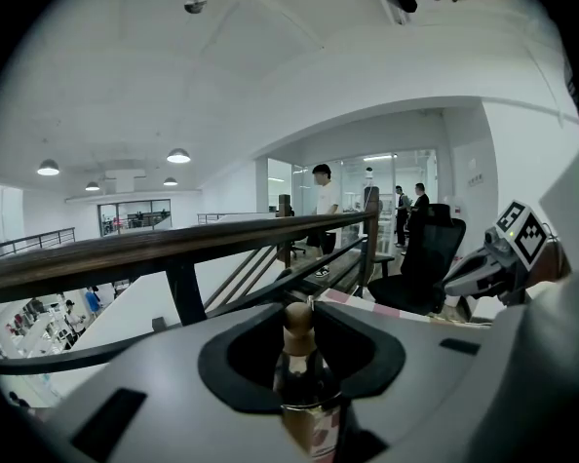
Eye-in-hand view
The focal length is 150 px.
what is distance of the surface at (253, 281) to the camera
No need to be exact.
2.1 metres

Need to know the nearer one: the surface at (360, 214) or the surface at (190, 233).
the surface at (190, 233)

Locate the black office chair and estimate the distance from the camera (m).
(424, 265), 0.9 metres

